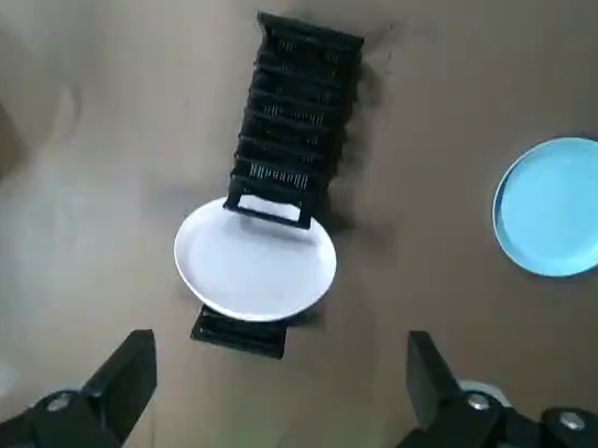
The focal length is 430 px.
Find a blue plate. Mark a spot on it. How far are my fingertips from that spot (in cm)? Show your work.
Where the fingertips would meet: at (284, 335), depth ≈ 15.6 cm
Blue plate: at (564, 206), depth ≈ 56.3 cm
Forward = object depth − fingertip depth = 56.3 − 15.6 = 40.7 cm
Right of the fingertips ≈ 35.0 cm
Down from the fingertips ≈ -2.7 cm
Straight-line distance = √(forward² + right² + down²) = √(40.7² + 35.0² + (-2.7)²) = 53.7 cm
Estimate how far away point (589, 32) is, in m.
0.525
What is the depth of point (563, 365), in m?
0.612
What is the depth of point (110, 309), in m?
0.607
